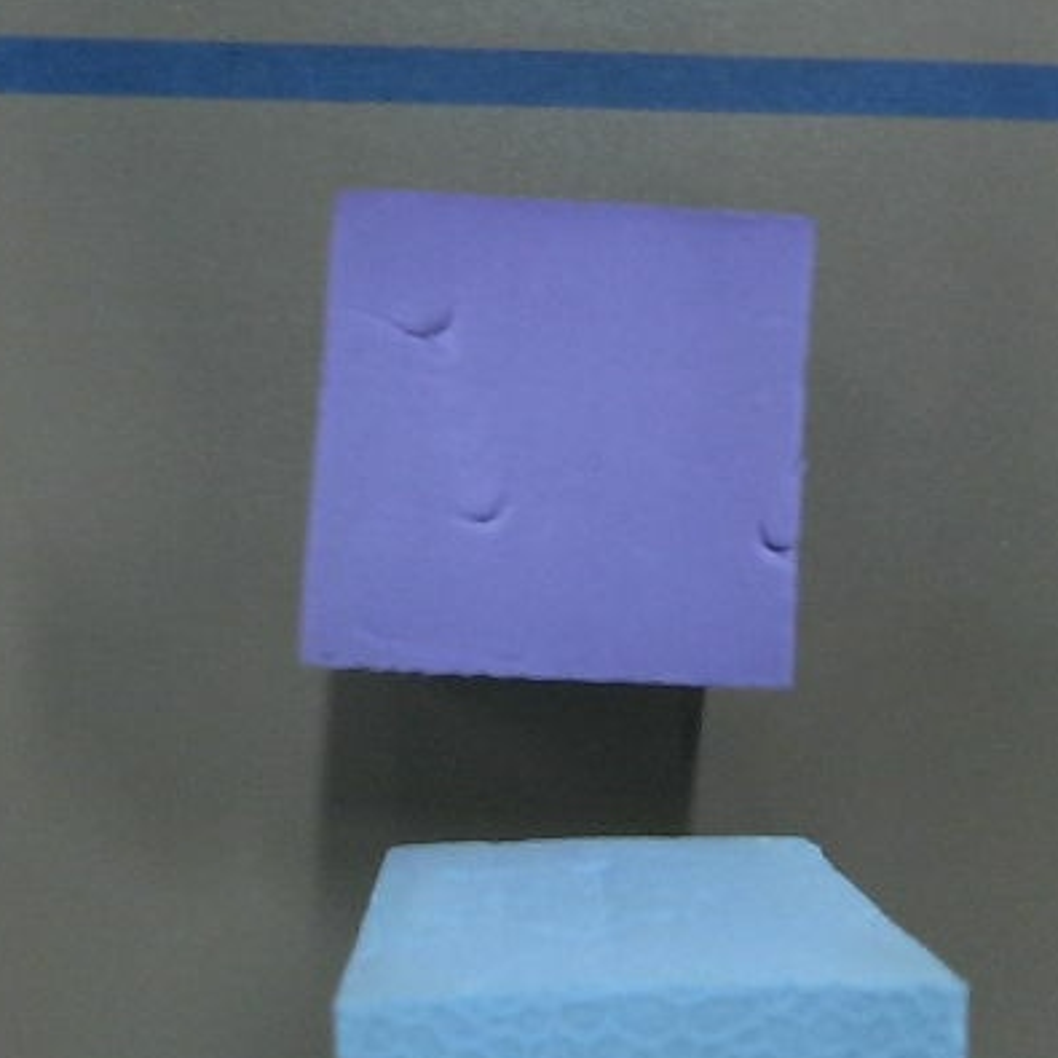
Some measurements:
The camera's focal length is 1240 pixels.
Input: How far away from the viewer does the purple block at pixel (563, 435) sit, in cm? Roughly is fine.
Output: 15 centimetres
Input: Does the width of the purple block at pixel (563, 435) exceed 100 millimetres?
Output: no
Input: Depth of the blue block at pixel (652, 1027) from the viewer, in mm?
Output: 112 millimetres
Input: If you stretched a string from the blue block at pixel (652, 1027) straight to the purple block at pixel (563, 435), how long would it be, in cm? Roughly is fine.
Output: 7 centimetres
